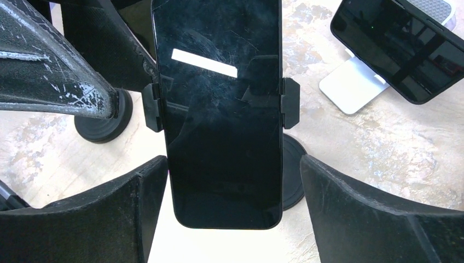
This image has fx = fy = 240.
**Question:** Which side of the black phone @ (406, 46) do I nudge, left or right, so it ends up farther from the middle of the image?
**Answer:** Left

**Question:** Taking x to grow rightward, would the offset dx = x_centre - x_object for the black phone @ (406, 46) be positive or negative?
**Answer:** Negative

